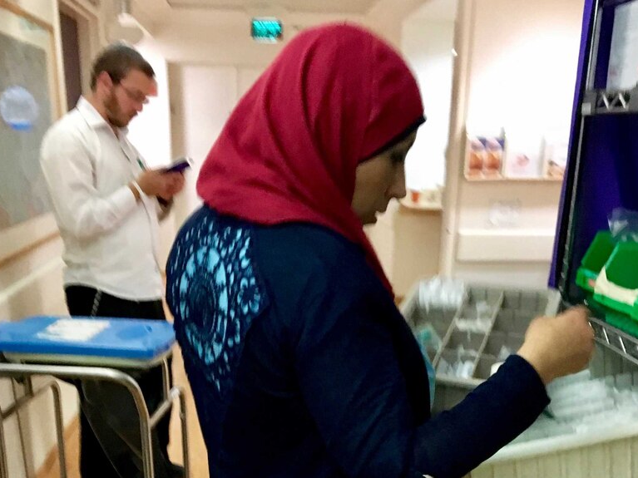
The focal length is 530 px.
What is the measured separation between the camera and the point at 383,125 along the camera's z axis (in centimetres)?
64

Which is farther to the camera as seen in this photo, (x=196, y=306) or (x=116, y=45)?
(x=116, y=45)

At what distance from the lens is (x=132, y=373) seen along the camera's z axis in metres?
1.23

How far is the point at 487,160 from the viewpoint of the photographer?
2.25 metres

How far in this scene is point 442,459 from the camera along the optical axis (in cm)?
56

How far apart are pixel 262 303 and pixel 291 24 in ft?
13.7

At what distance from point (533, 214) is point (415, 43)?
2110 millimetres

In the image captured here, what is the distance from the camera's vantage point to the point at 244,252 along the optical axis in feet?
2.02

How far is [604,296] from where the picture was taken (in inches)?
40.9

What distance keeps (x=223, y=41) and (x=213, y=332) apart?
13.9 feet

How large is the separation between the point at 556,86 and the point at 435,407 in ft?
5.64

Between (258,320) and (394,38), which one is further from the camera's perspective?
(394,38)

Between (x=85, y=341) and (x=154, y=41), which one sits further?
(x=154, y=41)

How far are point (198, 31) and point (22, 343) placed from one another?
3819mm

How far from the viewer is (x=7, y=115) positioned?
1.72 m

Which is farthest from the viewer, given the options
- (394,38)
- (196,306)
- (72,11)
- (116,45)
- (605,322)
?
(394,38)

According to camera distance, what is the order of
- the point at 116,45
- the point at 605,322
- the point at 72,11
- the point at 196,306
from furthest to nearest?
the point at 72,11
the point at 116,45
the point at 605,322
the point at 196,306

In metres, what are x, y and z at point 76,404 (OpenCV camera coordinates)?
(-1.10, 0.75, 2.39)

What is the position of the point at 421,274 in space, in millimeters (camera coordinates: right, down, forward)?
(699, 245, 3643)

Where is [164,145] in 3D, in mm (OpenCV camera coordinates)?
(-1316, -792, 4498)

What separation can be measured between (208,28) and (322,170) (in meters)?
4.24

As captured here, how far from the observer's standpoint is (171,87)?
459 cm

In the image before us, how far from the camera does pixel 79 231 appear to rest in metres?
1.56
